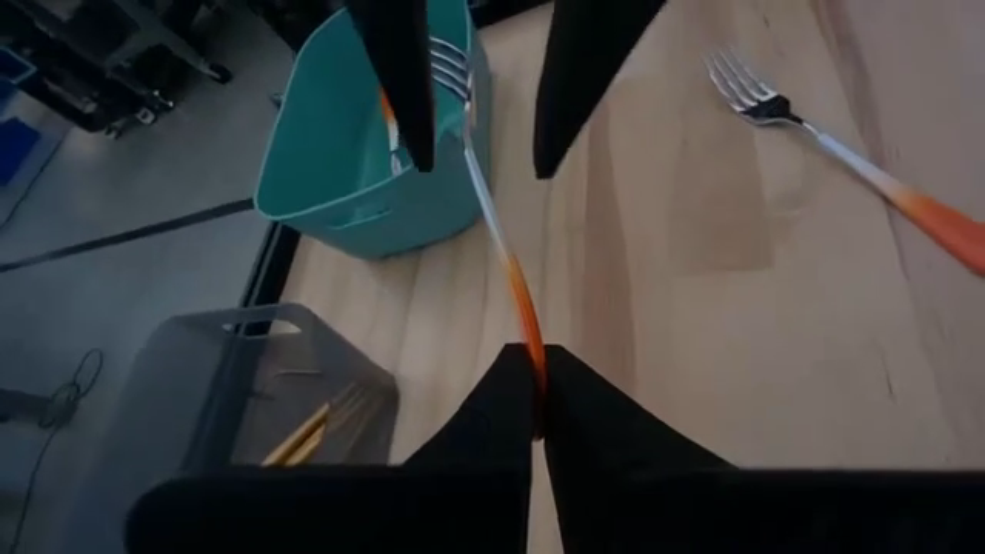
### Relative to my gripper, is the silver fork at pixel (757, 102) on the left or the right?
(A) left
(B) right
B

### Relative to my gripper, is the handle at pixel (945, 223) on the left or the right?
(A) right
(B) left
A

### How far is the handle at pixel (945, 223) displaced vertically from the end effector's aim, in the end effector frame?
Up: 0.9 centimeters.

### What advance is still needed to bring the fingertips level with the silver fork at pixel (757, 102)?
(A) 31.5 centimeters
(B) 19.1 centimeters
B

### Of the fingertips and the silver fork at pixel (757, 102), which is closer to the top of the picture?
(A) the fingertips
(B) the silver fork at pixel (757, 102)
B

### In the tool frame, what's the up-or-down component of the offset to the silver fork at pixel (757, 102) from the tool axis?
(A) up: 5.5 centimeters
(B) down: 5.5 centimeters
A

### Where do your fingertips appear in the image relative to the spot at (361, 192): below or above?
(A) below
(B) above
A

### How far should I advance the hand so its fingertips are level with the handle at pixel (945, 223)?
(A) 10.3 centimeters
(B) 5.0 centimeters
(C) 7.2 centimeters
A

